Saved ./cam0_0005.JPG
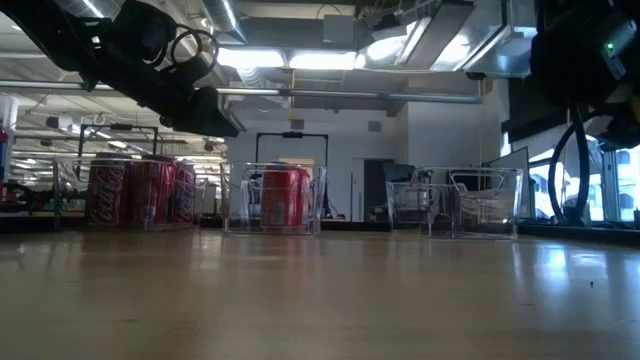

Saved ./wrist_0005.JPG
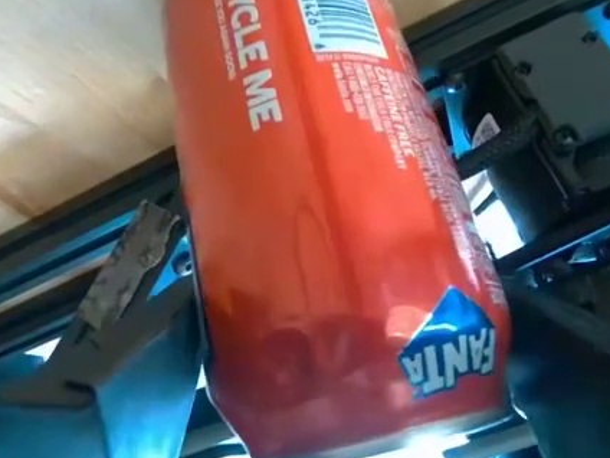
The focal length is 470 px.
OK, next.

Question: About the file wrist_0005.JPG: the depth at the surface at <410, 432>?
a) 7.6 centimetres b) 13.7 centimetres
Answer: a

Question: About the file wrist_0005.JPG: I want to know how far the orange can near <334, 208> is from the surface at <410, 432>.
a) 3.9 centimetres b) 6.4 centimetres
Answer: a

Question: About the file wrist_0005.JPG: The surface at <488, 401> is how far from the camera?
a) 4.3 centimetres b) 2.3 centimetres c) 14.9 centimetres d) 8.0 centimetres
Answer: d

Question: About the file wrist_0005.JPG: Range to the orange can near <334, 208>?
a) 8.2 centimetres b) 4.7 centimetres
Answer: a

